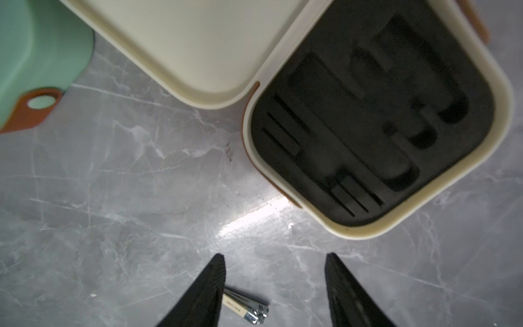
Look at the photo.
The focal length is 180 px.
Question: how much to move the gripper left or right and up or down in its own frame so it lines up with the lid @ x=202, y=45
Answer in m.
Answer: The gripper should go 0.035m left and 0.095m up.

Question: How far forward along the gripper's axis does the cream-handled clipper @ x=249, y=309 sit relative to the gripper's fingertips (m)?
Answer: 0.032m forward.

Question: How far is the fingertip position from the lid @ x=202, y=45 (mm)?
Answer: Around 113mm to the lid @ x=202, y=45.

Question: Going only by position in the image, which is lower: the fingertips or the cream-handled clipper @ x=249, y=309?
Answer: In the image, the cream-handled clipper @ x=249, y=309 appears lower than the fingertips.

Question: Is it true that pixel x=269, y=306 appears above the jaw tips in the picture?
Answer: No.

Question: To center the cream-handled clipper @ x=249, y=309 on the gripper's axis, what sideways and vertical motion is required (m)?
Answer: Go 0.016m left and 0.102m down.

